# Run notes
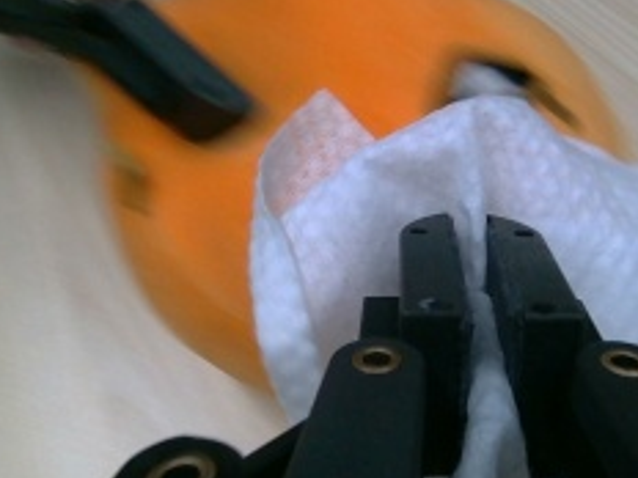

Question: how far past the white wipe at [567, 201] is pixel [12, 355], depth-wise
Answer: Pixel [12, 355] sits 0.087 m further back.

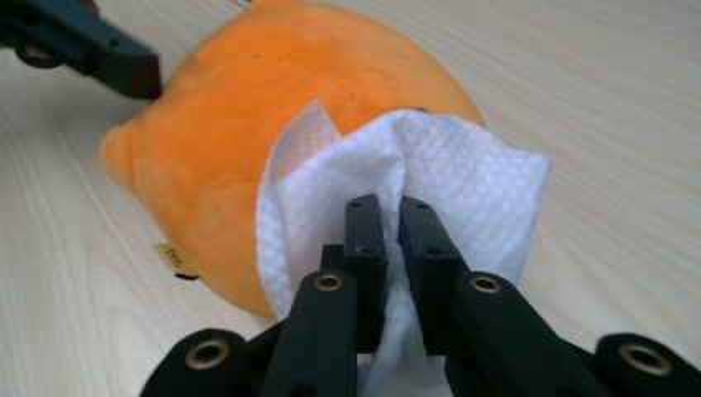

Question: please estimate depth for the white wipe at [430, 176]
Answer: Around 0.118 m.

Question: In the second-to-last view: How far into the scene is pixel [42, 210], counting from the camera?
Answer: The camera is 0.225 m from pixel [42, 210].

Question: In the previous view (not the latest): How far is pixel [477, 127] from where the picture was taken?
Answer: Its depth is about 0.107 m.

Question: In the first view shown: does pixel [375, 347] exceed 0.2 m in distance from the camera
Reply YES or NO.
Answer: NO.

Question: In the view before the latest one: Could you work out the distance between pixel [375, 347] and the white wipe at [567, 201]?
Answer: Approximately 0.057 m.

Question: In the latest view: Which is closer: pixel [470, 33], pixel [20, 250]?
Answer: Should be pixel [20, 250].

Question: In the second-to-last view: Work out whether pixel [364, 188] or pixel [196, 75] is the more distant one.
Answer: Looks like pixel [196, 75].

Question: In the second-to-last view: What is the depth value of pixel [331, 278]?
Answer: The camera is 0.103 m from pixel [331, 278].

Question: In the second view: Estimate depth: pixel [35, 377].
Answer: It's roughly 0.149 m from the lens.

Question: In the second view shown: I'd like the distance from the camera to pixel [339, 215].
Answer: Close to 0.106 m.

